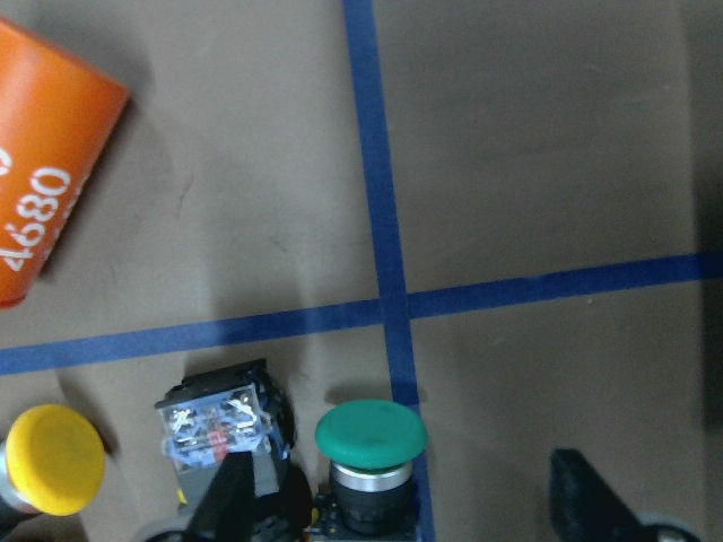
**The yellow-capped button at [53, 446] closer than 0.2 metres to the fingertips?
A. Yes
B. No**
A

